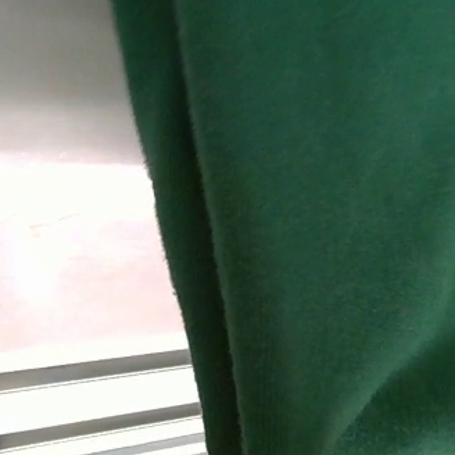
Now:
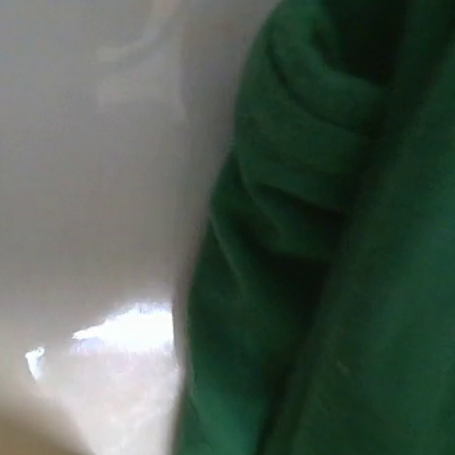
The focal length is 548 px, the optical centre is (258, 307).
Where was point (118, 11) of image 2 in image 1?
out of view
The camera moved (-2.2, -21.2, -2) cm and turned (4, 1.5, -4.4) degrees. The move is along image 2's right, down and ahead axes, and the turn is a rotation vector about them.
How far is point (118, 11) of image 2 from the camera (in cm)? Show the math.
Same point in image 1: out of view, so can't triangulate
Estimated depth ≈ 5.5 cm
